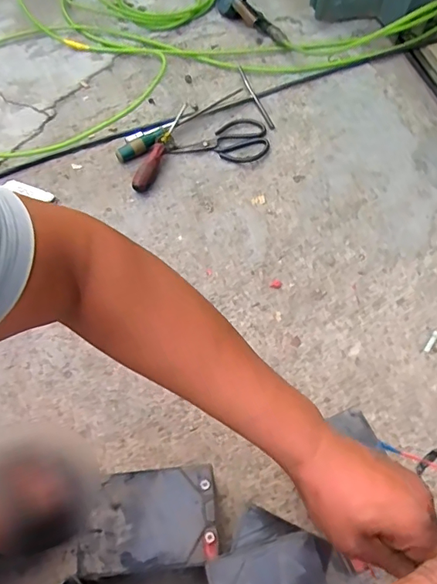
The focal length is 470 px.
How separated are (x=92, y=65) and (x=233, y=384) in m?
1.01

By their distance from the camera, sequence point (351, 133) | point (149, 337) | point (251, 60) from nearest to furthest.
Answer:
point (149, 337) < point (351, 133) < point (251, 60)

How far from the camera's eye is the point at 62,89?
1.03 metres

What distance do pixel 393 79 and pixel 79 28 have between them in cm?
77.4

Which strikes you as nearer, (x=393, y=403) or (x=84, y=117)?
(x=393, y=403)

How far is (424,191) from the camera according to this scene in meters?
0.82

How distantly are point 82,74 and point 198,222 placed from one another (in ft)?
1.75

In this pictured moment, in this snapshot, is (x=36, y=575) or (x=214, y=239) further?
(x=214, y=239)

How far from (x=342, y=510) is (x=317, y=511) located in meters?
0.02

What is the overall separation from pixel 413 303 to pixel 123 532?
1.715 feet

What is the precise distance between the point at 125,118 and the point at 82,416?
63.1cm

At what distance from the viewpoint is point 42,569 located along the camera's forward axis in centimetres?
59.0

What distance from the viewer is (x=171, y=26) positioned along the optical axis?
45.89 inches

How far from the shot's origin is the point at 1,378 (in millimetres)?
702

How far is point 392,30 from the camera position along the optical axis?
97.8cm

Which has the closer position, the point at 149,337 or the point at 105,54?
the point at 149,337

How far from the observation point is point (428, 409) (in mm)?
665

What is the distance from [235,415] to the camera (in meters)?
0.36

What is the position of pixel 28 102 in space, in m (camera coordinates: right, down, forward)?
(-0.417, -0.416, 1.004)

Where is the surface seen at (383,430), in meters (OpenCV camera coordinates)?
(0.228, 0.190, 0.669)

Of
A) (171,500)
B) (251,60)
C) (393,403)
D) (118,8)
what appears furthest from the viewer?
(118,8)

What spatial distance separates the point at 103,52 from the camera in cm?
111.7

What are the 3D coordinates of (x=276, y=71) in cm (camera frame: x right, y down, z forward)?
(12.9, -49.5, 103.7)
